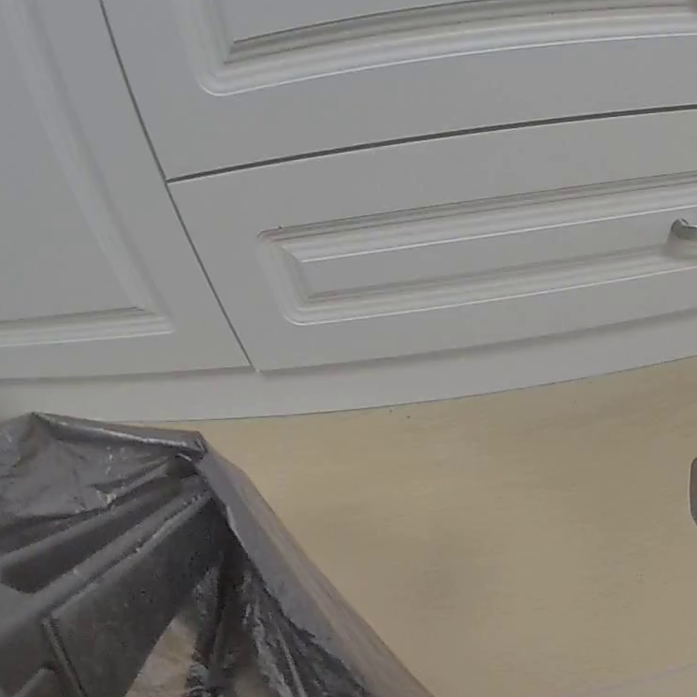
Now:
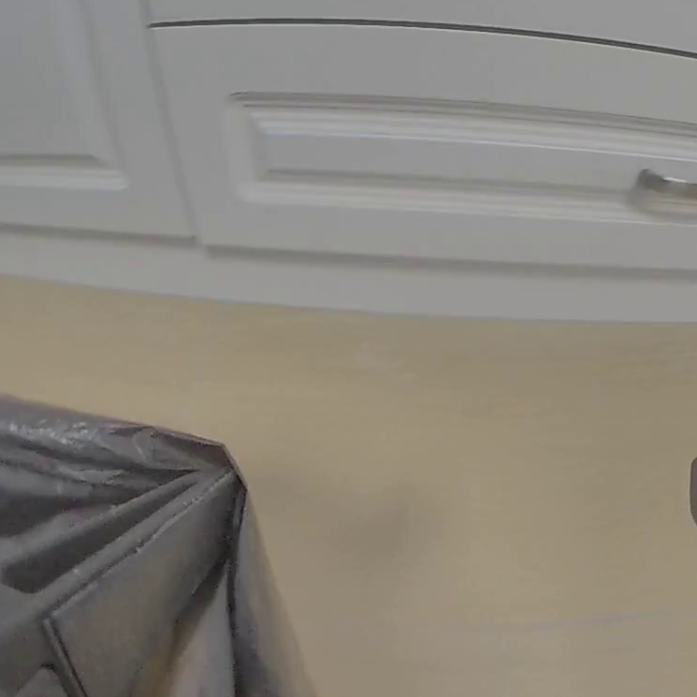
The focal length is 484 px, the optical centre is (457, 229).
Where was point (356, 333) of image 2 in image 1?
[423, 425]
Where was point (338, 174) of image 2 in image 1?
[378, 286]
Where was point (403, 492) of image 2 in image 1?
[500, 575]
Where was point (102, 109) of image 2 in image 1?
[136, 264]
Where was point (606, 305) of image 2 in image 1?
[659, 349]
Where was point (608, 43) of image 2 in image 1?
[617, 114]
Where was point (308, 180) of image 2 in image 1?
[350, 296]
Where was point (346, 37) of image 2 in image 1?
[362, 162]
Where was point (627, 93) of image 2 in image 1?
[644, 156]
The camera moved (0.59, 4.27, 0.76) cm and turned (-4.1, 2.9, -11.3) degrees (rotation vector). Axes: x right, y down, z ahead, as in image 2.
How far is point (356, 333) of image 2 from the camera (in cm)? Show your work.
Match in image 1: (423, 425)
Lens distortion: too large to triangulate
Depth by eye ~ 42.1 cm
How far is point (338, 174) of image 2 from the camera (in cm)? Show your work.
Match in image 1: (378, 286)
Lens distortion: small
Without the rotation = (378, 286) rotated by (4.1, -2.9, 11.3) degrees = (347, 233)
Disparity in y = 233 - 174 = 59 px
Pixels from centre = 233 - 229 = 4 px
Depth = (focal length * move down - pixels from centre * move ahead) / disparity = (484 * 4.27 - 4 * 0.76) / 59 = (2066.68 - 3.04) / 59 = 2063.64 / 59 = 35.0 cm
